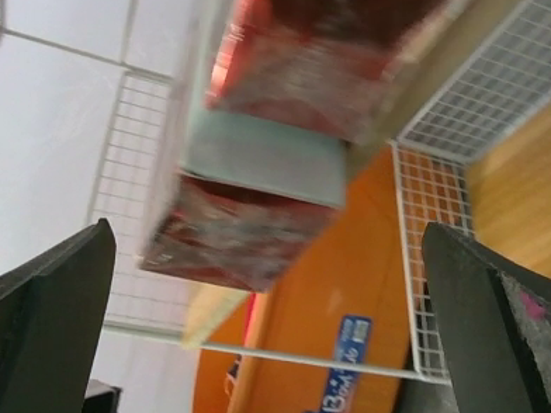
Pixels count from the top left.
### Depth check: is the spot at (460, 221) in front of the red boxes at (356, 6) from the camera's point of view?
no

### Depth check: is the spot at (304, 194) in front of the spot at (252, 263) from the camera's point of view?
yes

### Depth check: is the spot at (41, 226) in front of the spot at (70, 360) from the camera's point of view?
no

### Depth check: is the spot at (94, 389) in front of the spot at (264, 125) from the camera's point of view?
no

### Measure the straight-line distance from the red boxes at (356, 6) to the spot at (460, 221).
Looks like 0.406 m.

